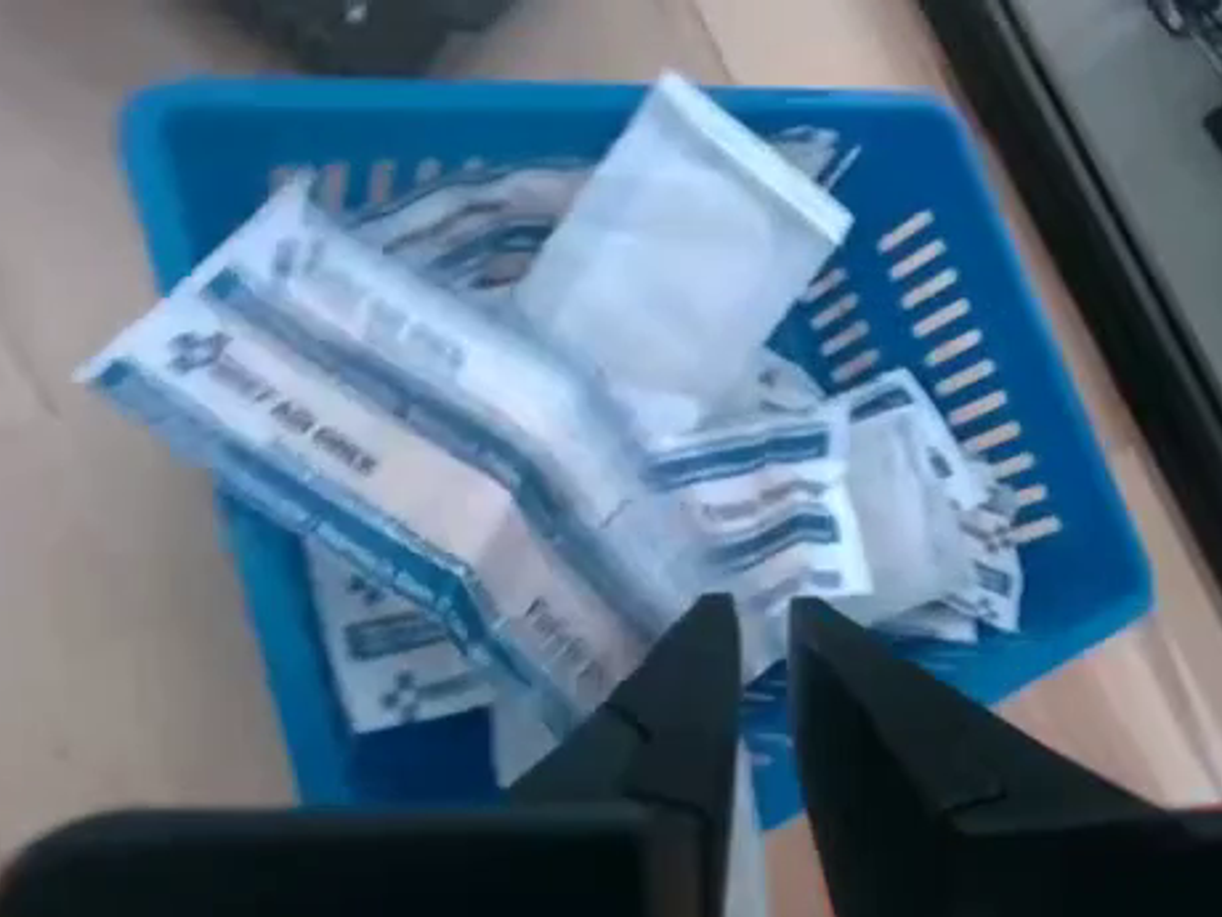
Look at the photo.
The small white packet at (694, 240) width?
approximately 3.7 cm

Not the pixel distance, the real one: how far is the blue-striped packet at (370, 410) from the small white packet at (694, 240)?
approximately 5.5 cm

For my depth test, please say which of the small white packet at (694, 240) and the blue-striped packet at (370, 410) is the farther object.
the small white packet

